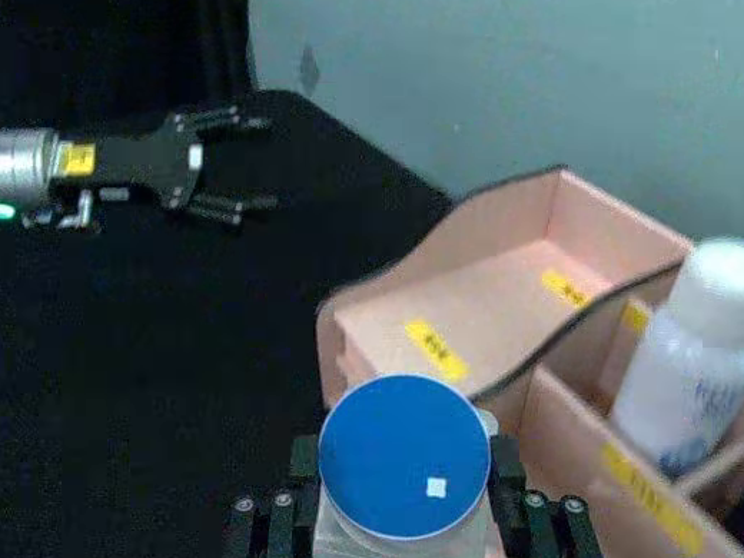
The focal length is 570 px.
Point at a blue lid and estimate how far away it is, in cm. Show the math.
Pixel: (431, 468)
Edges: (319, 457), (490, 457)
Size in the image = 490 - 319 = 171 px
Actual size ~ 4.6 cm
Depth = focal length * actual size / size in the image = 570 * 4.6 / 171 = 15.3 cm
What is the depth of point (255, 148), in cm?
72.6
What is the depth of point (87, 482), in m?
0.345
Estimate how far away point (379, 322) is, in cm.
33.7
